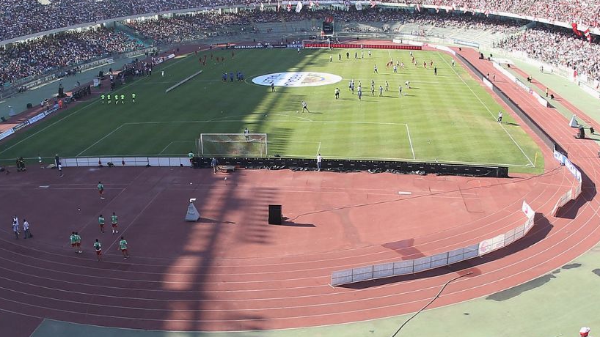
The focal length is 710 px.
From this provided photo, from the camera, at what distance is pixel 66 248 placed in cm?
3048

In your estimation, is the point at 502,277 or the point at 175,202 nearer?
the point at 502,277

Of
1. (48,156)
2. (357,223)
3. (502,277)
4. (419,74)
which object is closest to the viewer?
(502,277)

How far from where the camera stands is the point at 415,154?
4324 centimetres

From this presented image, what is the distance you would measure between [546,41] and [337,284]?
58.1 metres

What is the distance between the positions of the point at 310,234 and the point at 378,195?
19.6 ft

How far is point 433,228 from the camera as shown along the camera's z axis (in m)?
32.2

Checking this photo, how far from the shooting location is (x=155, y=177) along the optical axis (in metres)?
39.9

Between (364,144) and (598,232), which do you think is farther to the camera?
(364,144)

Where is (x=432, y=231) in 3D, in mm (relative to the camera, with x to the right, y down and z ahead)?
(5826, 2859, 31912)

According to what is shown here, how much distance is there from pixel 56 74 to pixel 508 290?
5354 cm

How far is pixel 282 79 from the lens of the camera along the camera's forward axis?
6593 centimetres

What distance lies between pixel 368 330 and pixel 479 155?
835 inches

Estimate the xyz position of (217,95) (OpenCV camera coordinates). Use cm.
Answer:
(-706, -611, 5972)

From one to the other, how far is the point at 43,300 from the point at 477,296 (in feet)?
53.5

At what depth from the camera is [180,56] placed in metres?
79.1

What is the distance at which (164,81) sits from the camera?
65.1m

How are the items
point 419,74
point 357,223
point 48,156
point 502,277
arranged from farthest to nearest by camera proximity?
1. point 419,74
2. point 48,156
3. point 357,223
4. point 502,277

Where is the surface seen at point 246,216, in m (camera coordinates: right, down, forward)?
(-2.65, 2.34, 33.89)

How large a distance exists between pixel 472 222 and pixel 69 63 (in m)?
51.0

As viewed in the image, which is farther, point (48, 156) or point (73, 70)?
point (73, 70)

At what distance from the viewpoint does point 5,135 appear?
1891 inches

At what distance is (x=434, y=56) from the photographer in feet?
261
